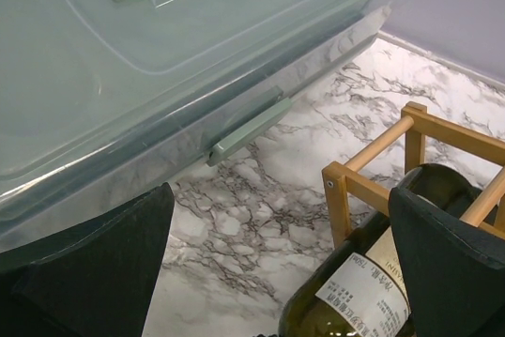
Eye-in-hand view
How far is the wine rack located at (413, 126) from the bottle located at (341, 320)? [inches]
Best guess: 7.9 in.
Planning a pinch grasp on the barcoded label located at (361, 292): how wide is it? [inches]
About 2.3 in, judging by the image.
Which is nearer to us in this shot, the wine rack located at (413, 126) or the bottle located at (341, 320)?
The bottle is closest.
